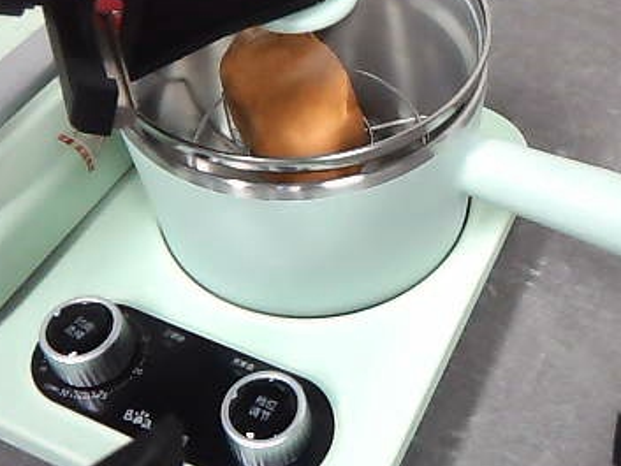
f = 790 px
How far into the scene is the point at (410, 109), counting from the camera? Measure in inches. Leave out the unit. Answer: 15
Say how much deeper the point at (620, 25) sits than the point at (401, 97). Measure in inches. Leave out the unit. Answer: 7
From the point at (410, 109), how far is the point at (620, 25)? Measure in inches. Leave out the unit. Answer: 10
